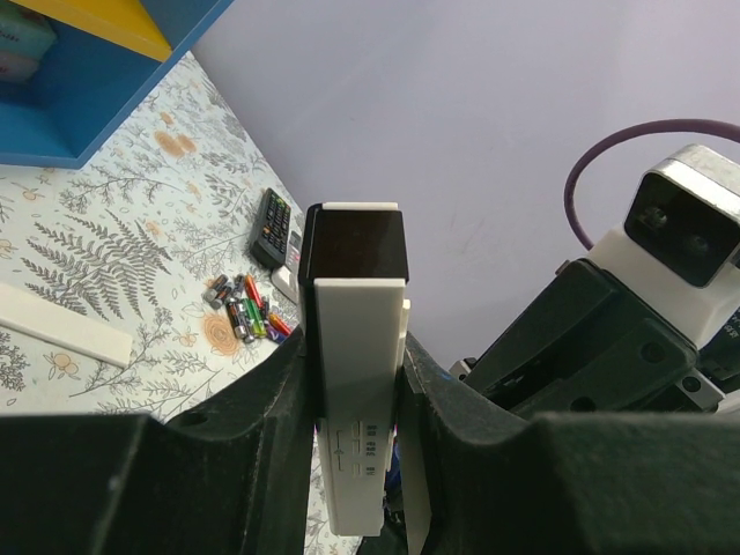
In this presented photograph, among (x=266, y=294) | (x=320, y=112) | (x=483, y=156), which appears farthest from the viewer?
(x=320, y=112)

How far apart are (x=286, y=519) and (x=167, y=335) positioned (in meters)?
0.325

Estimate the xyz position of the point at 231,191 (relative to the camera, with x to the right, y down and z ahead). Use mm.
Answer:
(-174, -122, 610)

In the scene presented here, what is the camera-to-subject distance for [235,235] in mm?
552

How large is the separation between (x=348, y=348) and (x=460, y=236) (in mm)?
692

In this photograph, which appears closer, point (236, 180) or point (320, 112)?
point (236, 180)

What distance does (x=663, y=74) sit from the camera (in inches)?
25.18

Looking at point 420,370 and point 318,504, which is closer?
point 420,370

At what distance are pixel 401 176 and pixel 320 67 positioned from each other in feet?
0.762

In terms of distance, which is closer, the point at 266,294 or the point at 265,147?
the point at 266,294

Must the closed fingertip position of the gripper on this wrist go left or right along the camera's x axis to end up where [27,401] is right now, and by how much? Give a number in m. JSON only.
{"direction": "left", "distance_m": 0.190}

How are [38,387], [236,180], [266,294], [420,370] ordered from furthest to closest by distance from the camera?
[236,180]
[266,294]
[38,387]
[420,370]

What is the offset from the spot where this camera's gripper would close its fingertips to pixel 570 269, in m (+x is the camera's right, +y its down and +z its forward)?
(0.091, -0.023, 0.043)

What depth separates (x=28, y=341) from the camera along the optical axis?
0.908ft

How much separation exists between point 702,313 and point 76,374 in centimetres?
34.2

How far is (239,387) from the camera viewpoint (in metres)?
0.092

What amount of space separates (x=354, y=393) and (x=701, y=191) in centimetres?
14.5

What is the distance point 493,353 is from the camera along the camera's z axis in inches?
7.51

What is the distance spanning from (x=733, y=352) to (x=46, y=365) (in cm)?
38.2

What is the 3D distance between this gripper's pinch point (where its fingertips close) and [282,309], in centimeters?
40.4

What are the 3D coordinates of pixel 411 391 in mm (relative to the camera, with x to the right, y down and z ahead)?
(10, 22, 93)

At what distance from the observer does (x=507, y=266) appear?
0.757 meters

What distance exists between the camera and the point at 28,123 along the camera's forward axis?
0.360 m

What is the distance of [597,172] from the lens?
0.691m

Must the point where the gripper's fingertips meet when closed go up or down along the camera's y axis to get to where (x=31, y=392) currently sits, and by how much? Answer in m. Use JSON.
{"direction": "down", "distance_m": 0.047}

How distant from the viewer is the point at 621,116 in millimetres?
665

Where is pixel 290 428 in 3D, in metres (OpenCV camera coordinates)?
(-0.013, 0.027, 0.084)
